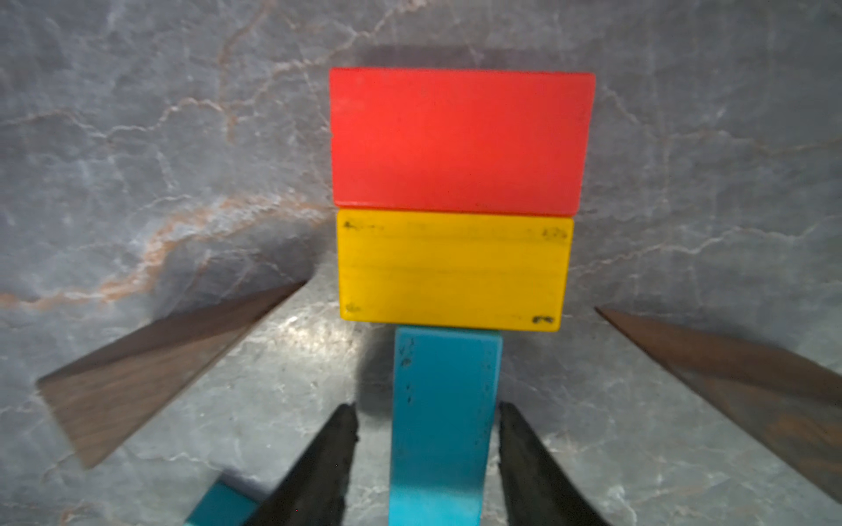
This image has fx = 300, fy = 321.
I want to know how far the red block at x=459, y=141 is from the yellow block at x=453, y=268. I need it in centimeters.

Around 2.9 centimeters

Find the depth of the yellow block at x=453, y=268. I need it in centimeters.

Around 7.6 centimeters

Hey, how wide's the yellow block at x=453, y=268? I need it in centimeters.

Around 2.8 centimeters

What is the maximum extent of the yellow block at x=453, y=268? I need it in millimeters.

Around 58 millimeters

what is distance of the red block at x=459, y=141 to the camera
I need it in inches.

Around 2.8 inches

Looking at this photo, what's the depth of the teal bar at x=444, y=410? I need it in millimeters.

Around 84 millimeters

